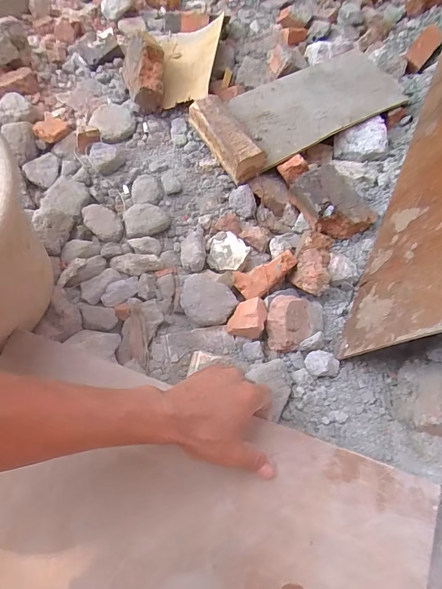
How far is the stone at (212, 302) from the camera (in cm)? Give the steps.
Endpoints: (179, 301), (238, 301)
Physical size ≈ 8.0 cm
Apparent size = 238 − 179 = 59 px
Focal length ≈ 370 px
Distance = focal length × physical size ÷ apparent size = 370 × 8.0 ÷ 59 = 50.2 cm
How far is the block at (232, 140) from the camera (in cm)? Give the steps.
Endpoints: (197, 99), (255, 176)
Physical size ≈ 15.9 cm
Apparent size = √((255 − 197)² + (176 − 99)²) = 96 px
Distance = focal length × physical size ÷ apparent size = 370 × 15.9 ÷ 96 = 61.3 cm
